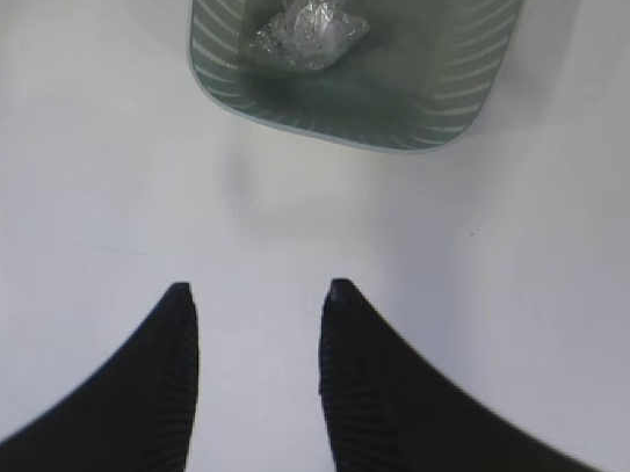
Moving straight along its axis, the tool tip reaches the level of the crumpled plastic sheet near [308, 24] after 235 mm.
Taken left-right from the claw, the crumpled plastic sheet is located 35 mm to the right.
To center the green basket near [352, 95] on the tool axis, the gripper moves 66 mm to the right and 29 mm down.
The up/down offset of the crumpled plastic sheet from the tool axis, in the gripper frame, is 17 mm up.
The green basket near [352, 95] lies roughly 258 mm from the fingertips.
